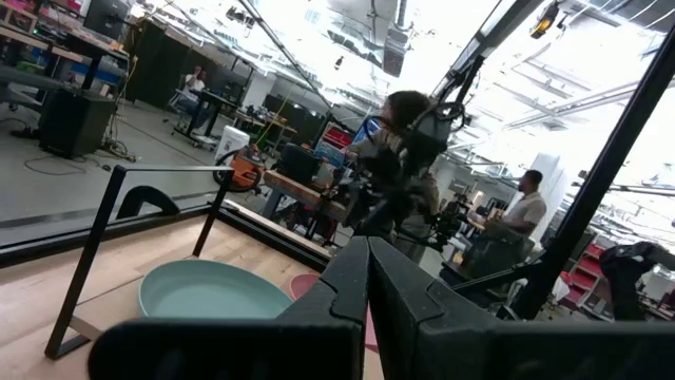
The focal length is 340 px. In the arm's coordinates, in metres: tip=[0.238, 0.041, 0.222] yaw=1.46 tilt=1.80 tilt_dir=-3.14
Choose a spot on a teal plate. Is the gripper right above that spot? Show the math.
Teal plate: at (191, 288)
Spot straight below the gripper: below the picture
Gap right in the picture ≈ -0.117 m
Gap up in the picture ≈ 0.271 m
Picture right, in the arm's axes = (cos(yaw), sin(yaw)) = (cos(1.46), sin(1.46)) = (0.111, 0.994)
Picture up, in the arm's axes = (-sin(yaw), cos(yaw)) = (-0.994, 0.111)
Move = gap right × picture right + gap up × picture up = -0.117 × (0.111, 0.994) + 0.271 × (-0.994, 0.111) = (-0.282, -0.086) m
Target = tip + move = (0.238, 0.041) + (-0.282, -0.086) = (-0.044, -0.045) m
Distance to move = √((-0.282)² + (-0.086)²) = 0.295 m
Lined up (within 0.02 m)? 0.295 ≥ 0.02, so no
